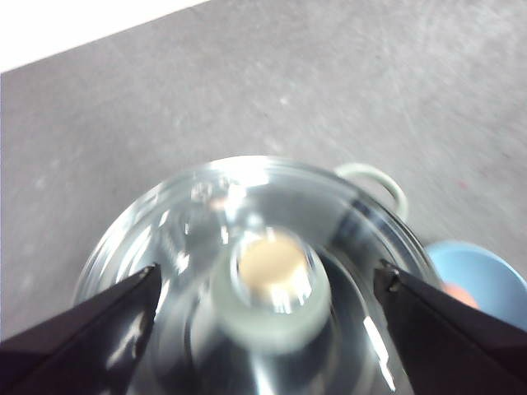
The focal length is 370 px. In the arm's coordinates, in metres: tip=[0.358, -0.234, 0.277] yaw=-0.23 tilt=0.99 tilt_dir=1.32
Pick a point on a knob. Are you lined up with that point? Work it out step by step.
Knob: at (272, 284)
Where the gripper would land if lowered vertically: (265, 343)
Gap right in the picture ≈ 0.003 m
Gap up in the picture ≈ 0.022 m
Picture right, in the arm's axes = (cos(yaw), sin(yaw)) = (cos(-0.23), sin(-0.23)) = (0.974, -0.228)
Picture up, in the arm's axes = (-sin(yaw), cos(yaw)) = (0.228, 0.974)
Move = gap right × picture right + gap up × picture up = 0.003 × (0.974, -0.228) + 0.022 × (0.228, 0.974) = (0.008, 0.021) m
Target = tip + move = (0.358, -0.234) + (0.008, 0.021) = (0.366, -0.213) m
Distance to move = √(0.008² + 0.021²) = 0.022 m
Lined up (within 0.02 m)? 0.022 ≥ 0.02, so no
